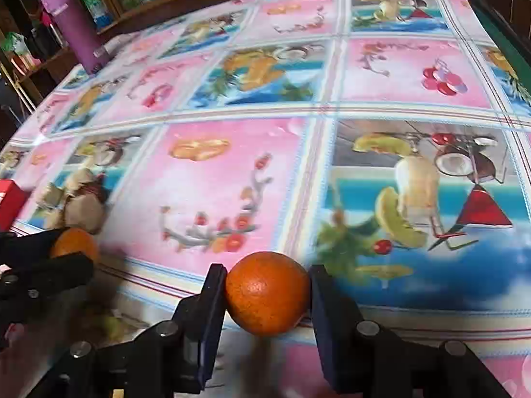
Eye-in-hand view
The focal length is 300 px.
**Move the purple bottle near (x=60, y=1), not the camera: which way, horizontally, gets it centred in the image?**
Right

**In this gripper camera view, is the brighter orange near (x=266, y=288) narrow enough to fit between fingers that open to 70 mm? Answer yes or no.**
Yes

**The brighter orange near (x=266, y=288): which way does the purple bottle have to move to get there, right or left?**
Right

**Is the purple bottle farther from the camera or closer to it than the brighter orange near (x=266, y=288)?**
Farther

**As seen in the frame, should the purple bottle be carried up or down to reach the brighter orange near (x=266, y=288)?**
Down

